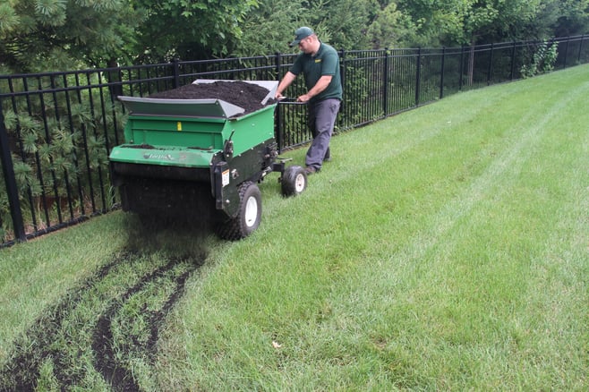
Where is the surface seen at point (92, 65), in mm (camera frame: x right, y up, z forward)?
(-2544, 1642, 6531)

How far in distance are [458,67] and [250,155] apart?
1324 cm

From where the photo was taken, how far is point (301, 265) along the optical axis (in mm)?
4027

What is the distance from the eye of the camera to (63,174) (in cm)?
548

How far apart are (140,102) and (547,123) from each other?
792 cm

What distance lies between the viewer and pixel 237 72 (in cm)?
753

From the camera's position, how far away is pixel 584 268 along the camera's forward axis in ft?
12.8

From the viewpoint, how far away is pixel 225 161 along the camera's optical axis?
420cm

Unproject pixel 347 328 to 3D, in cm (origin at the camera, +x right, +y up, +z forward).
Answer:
(33, -81, 318)

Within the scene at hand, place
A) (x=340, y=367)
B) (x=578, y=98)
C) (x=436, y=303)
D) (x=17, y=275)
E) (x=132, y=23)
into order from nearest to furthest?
(x=340, y=367), (x=436, y=303), (x=17, y=275), (x=132, y=23), (x=578, y=98)

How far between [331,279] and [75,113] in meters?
3.28

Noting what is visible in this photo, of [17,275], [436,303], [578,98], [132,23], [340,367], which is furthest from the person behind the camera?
[578,98]

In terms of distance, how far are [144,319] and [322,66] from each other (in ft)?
14.2

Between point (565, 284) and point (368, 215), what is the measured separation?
1918 millimetres

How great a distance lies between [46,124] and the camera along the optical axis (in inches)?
190

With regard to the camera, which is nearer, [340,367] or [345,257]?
[340,367]

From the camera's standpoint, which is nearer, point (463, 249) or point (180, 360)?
point (180, 360)

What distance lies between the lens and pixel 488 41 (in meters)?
21.3

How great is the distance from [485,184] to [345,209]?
188 centimetres

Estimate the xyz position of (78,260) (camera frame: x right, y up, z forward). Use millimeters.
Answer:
(-1785, -536, 4277)

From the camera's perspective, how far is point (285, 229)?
484cm

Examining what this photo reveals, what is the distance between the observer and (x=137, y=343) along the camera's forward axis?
3148 mm

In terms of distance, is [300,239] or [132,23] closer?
[300,239]
